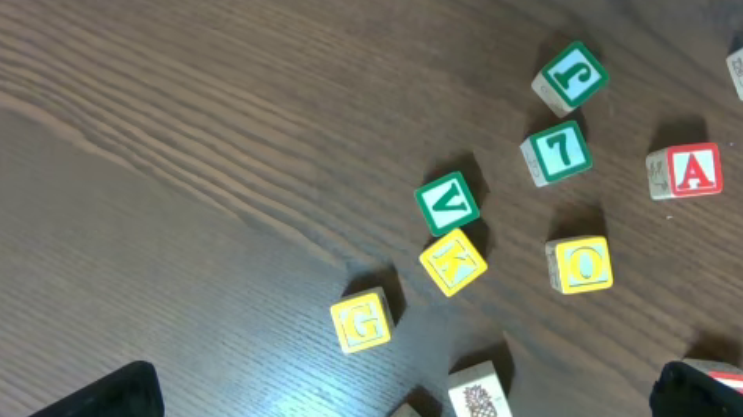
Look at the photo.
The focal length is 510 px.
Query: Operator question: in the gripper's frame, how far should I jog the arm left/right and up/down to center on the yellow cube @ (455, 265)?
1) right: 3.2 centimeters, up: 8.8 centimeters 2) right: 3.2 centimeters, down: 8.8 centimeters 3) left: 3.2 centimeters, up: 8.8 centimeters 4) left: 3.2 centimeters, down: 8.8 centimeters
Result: 2) right: 3.2 centimeters, down: 8.8 centimeters
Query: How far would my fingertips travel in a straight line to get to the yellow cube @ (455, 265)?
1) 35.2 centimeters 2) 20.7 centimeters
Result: 2) 20.7 centimeters
